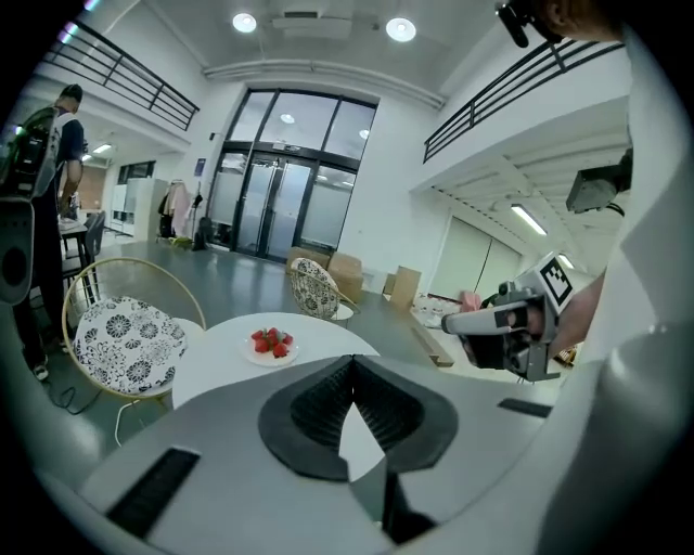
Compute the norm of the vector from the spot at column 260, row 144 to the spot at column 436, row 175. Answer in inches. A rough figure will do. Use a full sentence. The distance of the spot at column 260, row 144 from the spot at column 436, row 175 is about 139 inches.
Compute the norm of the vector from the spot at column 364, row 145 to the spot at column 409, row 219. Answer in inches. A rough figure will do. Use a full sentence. The distance of the spot at column 364, row 145 from the spot at column 409, row 219 is about 71 inches.
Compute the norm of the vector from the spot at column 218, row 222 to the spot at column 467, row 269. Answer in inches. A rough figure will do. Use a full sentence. The distance of the spot at column 218, row 222 from the spot at column 467, row 269 is about 245 inches.
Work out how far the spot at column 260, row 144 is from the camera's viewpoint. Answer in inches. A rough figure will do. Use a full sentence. The spot at column 260, row 144 lies at roughly 105 inches from the camera.
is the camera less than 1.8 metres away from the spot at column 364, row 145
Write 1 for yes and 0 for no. 0
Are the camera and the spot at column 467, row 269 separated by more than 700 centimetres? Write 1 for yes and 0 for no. 0
